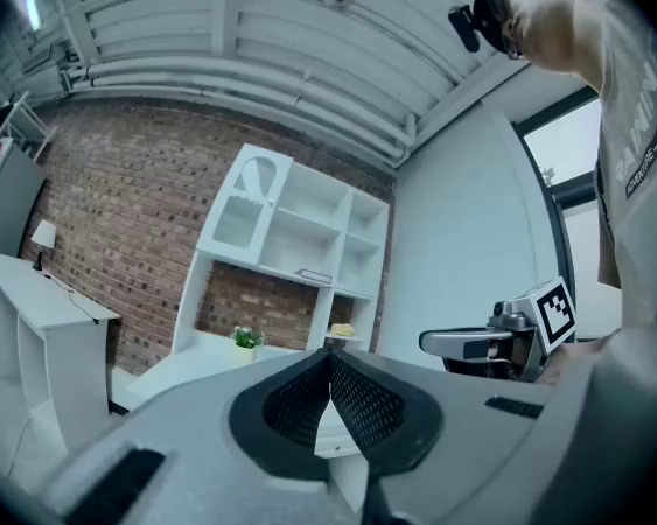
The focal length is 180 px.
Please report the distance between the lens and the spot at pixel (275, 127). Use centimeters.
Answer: 125.3 cm
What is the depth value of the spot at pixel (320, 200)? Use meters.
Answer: 1.209 m
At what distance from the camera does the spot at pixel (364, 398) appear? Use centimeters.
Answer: 7.3 cm
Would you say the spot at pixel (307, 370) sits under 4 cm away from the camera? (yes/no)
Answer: no
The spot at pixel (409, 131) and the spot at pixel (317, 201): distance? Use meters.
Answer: 0.982 m
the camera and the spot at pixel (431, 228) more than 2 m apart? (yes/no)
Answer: no
